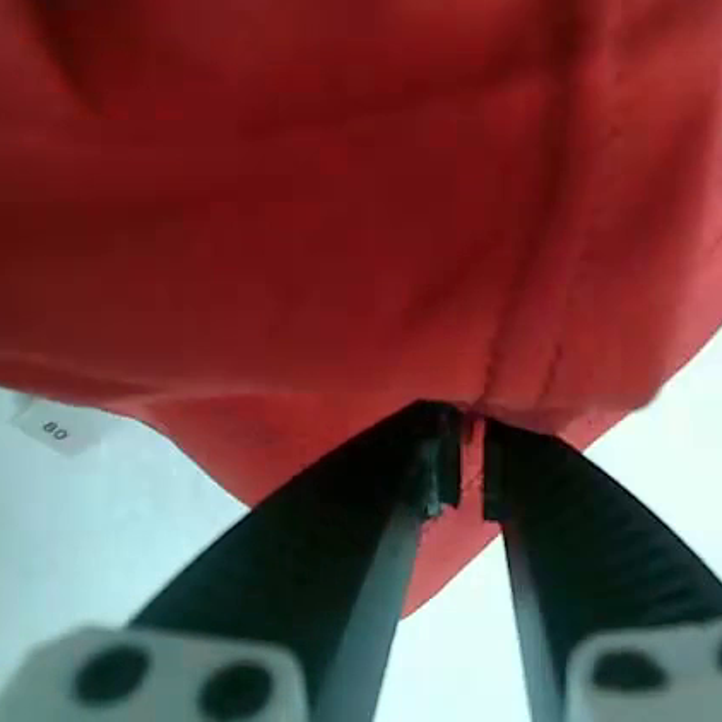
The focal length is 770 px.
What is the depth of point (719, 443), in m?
0.16
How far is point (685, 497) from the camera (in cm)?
16.3
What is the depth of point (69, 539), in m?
0.16
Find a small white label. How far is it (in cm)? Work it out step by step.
Location: (62, 430)
Endpoints: (13, 415), (99, 437)
Span in the image = √((99 − 13)² + (437 − 415)²) = 89 px
Actual span ≈ 1.7 cm
Distance from the camera = focal length × actual span ÷ span in the image = 770 × 1.7 ÷ 89 = 14.7 cm
